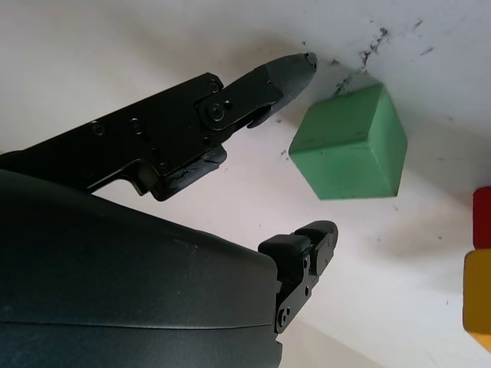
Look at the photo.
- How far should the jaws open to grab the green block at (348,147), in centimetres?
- 6.9 cm
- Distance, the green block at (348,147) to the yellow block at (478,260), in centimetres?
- 9.8 cm
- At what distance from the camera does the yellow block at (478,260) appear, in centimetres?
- 16.5 cm
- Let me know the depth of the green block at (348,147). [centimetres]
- 15.0 cm
